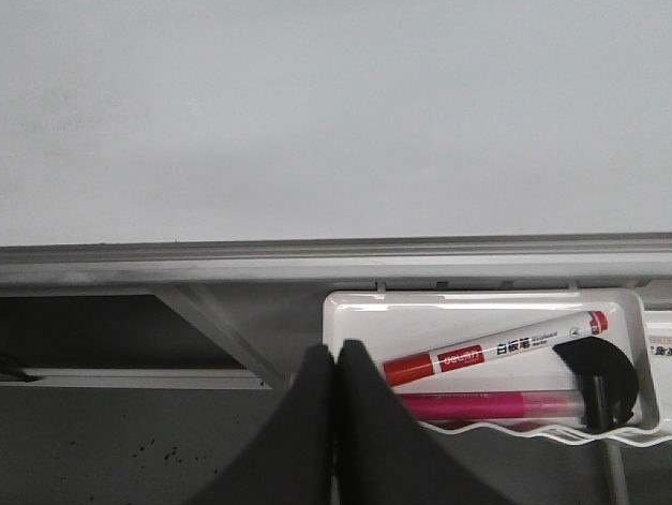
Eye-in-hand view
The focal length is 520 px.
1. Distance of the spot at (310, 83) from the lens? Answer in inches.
7 in.
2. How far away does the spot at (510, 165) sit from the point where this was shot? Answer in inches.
7 in.
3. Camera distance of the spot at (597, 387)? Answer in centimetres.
32 cm.
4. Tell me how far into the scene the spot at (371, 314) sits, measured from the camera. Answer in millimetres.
360 mm.
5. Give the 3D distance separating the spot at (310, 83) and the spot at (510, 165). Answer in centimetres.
8 cm.
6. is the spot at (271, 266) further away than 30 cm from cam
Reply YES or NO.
NO.
